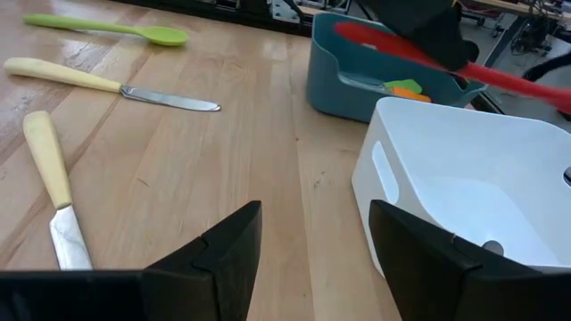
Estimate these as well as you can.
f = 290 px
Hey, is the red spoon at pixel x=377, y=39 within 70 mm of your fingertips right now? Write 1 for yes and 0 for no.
0
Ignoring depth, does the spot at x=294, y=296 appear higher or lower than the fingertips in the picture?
lower
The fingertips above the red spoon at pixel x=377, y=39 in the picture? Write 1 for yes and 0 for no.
0
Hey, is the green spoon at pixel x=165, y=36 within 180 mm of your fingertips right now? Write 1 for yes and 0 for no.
0
